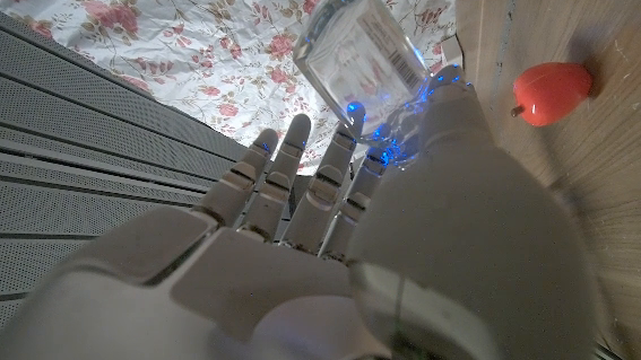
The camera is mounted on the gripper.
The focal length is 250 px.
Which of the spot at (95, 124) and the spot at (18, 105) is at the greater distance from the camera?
spot at (95, 124)
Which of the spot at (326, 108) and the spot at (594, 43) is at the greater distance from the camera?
spot at (326, 108)
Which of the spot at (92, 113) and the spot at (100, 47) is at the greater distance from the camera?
spot at (92, 113)
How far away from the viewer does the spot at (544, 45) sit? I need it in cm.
32.5
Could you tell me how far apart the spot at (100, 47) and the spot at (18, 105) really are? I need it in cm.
84.4
